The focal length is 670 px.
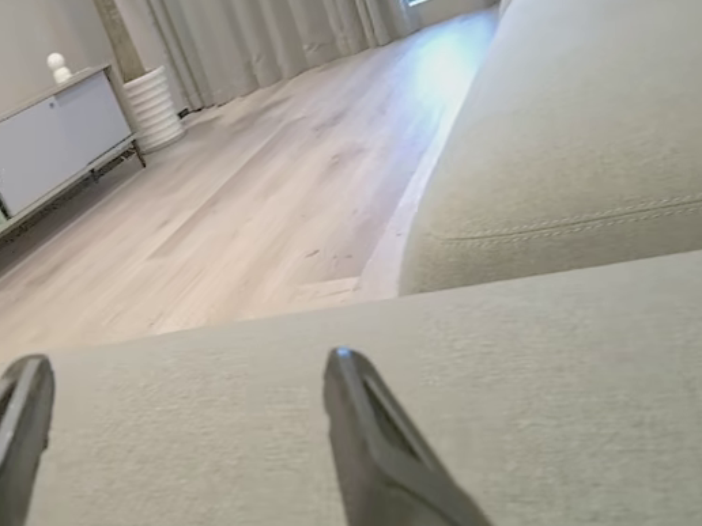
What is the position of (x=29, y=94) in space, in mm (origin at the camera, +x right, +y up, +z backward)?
(-1443, 785, -2875)

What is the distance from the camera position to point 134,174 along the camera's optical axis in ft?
9.83

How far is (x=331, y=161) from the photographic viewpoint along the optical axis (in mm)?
2046

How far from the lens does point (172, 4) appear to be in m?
3.77

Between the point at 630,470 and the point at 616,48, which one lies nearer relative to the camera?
the point at 630,470

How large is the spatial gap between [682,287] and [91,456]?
0.28 meters

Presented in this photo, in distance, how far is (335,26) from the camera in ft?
12.02

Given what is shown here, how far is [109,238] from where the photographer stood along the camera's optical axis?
2.15m

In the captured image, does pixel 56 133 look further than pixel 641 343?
Yes

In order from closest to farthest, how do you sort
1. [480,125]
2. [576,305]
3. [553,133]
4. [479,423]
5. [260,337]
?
1. [479,423]
2. [576,305]
3. [260,337]
4. [553,133]
5. [480,125]

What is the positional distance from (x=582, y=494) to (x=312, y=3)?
12.237ft

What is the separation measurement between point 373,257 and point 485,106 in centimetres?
63.0

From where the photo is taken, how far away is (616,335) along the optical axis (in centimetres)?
29.5

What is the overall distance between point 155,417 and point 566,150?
37.7 centimetres

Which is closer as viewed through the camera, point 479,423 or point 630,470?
point 630,470

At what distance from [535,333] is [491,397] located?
51 millimetres

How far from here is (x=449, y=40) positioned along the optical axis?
10.139 feet

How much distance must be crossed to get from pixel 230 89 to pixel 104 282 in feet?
7.87

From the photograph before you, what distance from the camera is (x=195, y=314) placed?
138.5cm

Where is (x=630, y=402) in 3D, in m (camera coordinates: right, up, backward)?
(0.092, -0.048, -0.251)

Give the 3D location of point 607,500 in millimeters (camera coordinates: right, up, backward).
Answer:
(73, -70, -213)

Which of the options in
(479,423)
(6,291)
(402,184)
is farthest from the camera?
(6,291)

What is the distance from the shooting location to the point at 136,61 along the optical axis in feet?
10.76
